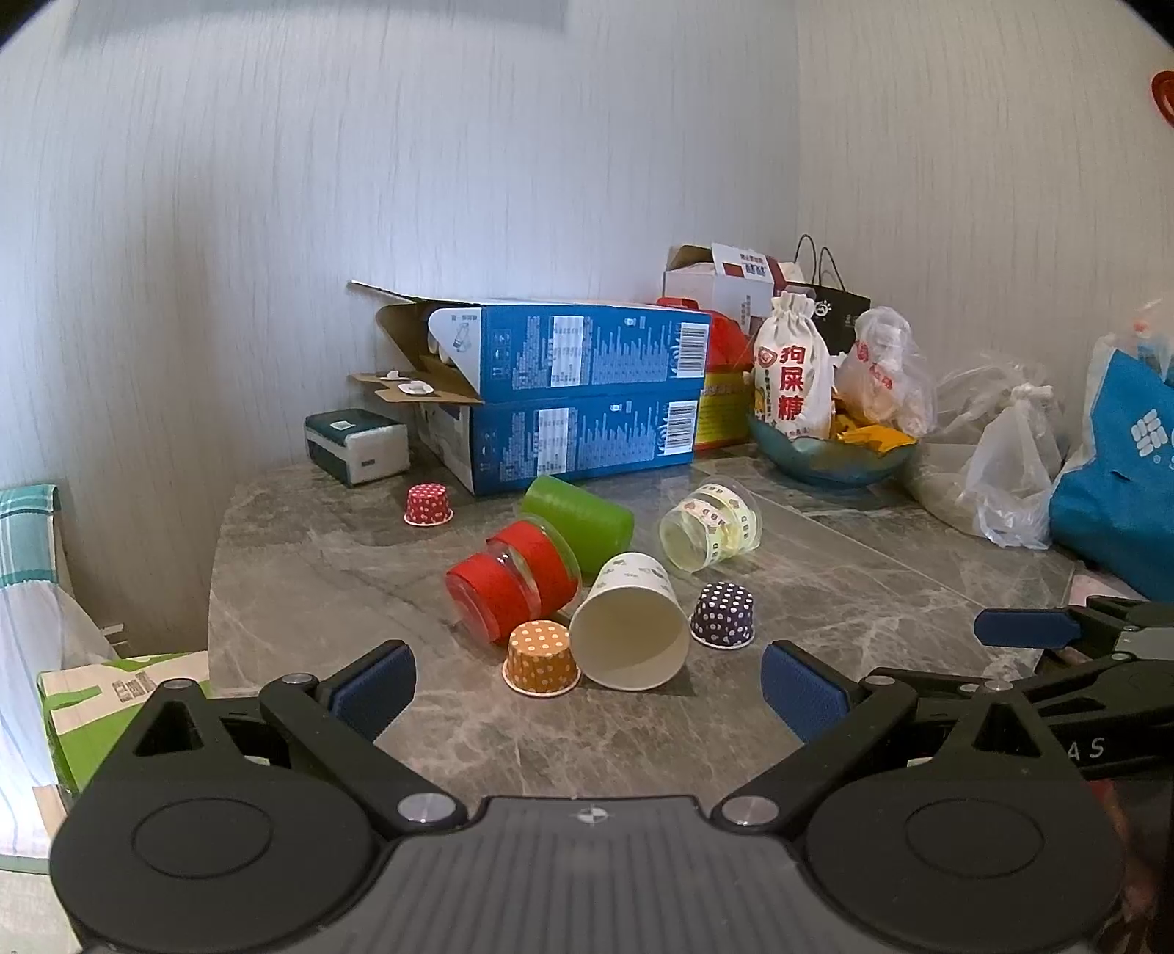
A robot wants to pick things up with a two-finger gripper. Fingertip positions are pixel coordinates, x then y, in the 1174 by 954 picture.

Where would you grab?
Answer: [[561, 610], [696, 617]]

